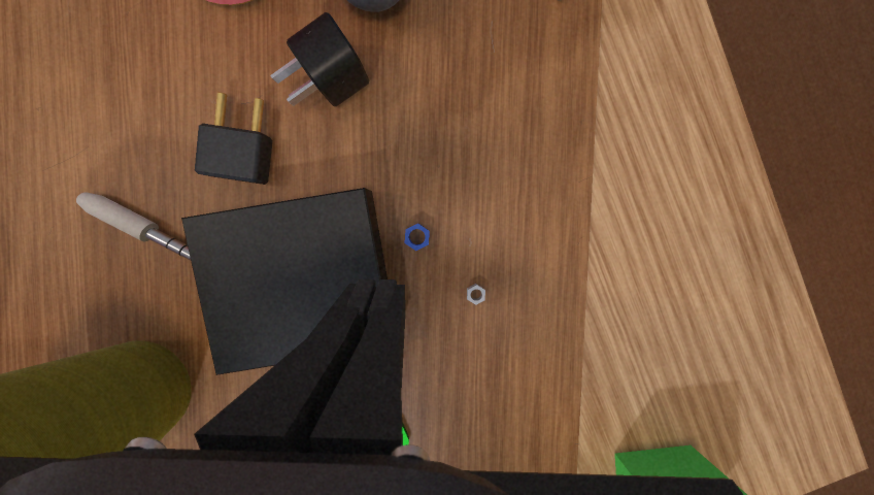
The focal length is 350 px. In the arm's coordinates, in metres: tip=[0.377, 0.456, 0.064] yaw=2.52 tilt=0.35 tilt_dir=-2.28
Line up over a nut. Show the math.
Nut: at (408, 237)
Going straight down, the gripper lands at: (401, 264)
Error right in the picture ≈ 0.005 m
Error up in the picture ≈ 0.016 m
Picture right, in the arm's axes = (cos(yaw), sin(yaw)) = (cos(2.52), sin(2.52)) = (-0.813, 0.582)
Picture up, in the arm's axes = (-sin(yaw), cos(yaw)) = (-0.582, -0.813)
Move = error right × picture right + error up × picture up = 0.005 × (-0.813, 0.582) + 0.016 × (-0.582, -0.813) = (-0.013, -0.010) m
Target = tip + move = (0.377, 0.456) + (-0.013, -0.010) = (0.364, 0.446) m
Distance to move = √((-0.013)² + (-0.010)²) = 0.016 m
Lined up already (within 0.02 m)? 0.016 < 0.02, so yes
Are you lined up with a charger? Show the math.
Charger: at (324, 63)
Going straight down, the gripper lands at: (401, 264)
Error right in the picture ≈ -0.031 m
Error up in the picture ≈ 0.093 m
Picture right, in the arm's axes = (cos(yaw), sin(yaw)) = (cos(2.52), sin(2.52)) = (-0.813, 0.582)
Picture up, in the arm's axes = (-sin(yaw), cos(yaw)) = (-0.582, -0.813)
Move = error right × picture right + error up × picture up = -0.031 × (-0.813, 0.582) + 0.093 × (-0.582, -0.813) = (-0.029, -0.094) m
Target = tip + move = (0.377, 0.456) + (-0.029, -0.094) = (0.348, 0.362) m
Distance to move = √((-0.029)² + (-0.094)²) = 0.098 m
Lined up (within 0.02 m)? 0.098 ≥ 0.02, so no
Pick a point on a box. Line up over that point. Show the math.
Box: at (278, 271)
Going straight down, the gripper lands at: (401, 264)
Error right in the picture ≈ -0.058 m
Error up in the picture ≈ -0.001 m
Picture right, in the arm's axes = (cos(yaw), sin(yaw)) = (cos(2.52), sin(2.52)) = (-0.813, 0.582)
Picture up, in the arm's axes = (-sin(yaw), cos(yaw)) = (-0.582, -0.813)
Move = error right × picture right + error up × picture up = -0.058 × (-0.813, 0.582) + (-0.001) × (-0.582, -0.813) = (0.048, -0.033) m
Target = tip + move = (0.377, 0.456) + (0.048, -0.033) = (0.425, 0.423) m
Distance to move = √(0.048² + (-0.033)²) = 0.058 m
Lined up already (within 0.02 m)? 0.058 ≥ 0.02, so no
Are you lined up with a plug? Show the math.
Plug: at (129, 222)
Going straight down, the gripper lands at: (401, 264)
Error right in the picture ≈ -0.140 m
Error up in the picture ≈ 0.022 m
Picture right, in the arm's axes = (cos(yaw), sin(yaw)) = (cos(2.52), sin(2.52)) = (-0.813, 0.582)
Picture up, in the arm's axes = (-sin(yaw), cos(yaw)) = (-0.582, -0.813)
Move = error right × picture right + error up × picture up = -0.140 × (-0.813, 0.582) + 0.022 × (-0.582, -0.813) = (0.101, -0.099) m
Target = tip + move = (0.377, 0.456) + (0.101, -0.099) = (0.478, 0.357) m
Distance to move = √(0.101² + (-0.099)²) = 0.141 m
Lined up (within 0.02 m)? 0.141 ≥ 0.02, so no
